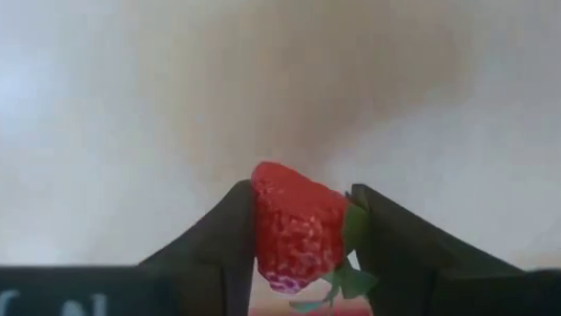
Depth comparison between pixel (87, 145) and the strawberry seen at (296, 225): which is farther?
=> pixel (87, 145)
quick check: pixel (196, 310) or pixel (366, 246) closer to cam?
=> pixel (196, 310)
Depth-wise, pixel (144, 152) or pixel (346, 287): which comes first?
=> pixel (346, 287)
